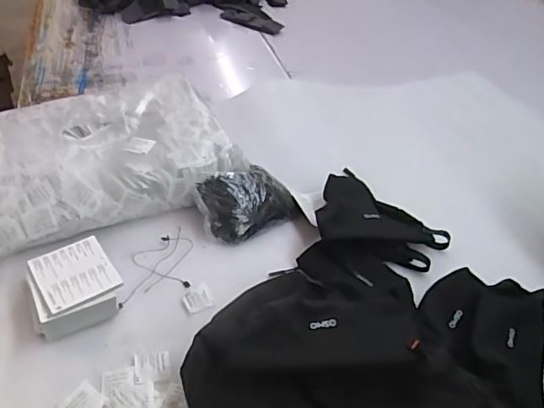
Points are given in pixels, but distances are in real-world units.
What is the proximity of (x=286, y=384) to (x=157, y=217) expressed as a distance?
0.383 metres

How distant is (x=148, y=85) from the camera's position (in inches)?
37.72

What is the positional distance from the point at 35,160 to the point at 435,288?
0.606 meters

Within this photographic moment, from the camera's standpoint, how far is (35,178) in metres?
0.708

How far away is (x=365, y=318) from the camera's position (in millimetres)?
523

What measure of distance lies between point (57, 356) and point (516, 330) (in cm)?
56.7

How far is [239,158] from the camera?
2.649ft

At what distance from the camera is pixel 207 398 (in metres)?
0.499

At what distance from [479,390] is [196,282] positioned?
0.376m

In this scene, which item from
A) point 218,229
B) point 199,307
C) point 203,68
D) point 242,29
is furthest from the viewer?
point 242,29

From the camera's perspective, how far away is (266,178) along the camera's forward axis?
31.50 inches

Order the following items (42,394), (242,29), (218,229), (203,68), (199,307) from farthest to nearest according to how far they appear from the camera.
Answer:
(242,29) > (203,68) > (218,229) > (199,307) > (42,394)

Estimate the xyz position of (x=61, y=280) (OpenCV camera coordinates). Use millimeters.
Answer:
(-266, 97, 624)

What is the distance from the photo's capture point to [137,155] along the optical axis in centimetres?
76.7

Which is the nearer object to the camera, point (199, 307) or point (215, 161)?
point (199, 307)

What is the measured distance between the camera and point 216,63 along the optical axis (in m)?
1.313

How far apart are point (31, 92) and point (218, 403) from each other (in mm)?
875

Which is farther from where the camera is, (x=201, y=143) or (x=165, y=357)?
(x=201, y=143)

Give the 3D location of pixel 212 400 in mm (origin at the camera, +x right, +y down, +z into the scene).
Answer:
(-59, 195, 495)

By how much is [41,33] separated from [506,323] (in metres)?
1.284

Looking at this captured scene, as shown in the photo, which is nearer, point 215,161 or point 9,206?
point 9,206

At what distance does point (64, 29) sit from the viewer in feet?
4.299

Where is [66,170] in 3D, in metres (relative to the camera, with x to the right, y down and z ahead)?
(-0.305, -0.049, 0.731)
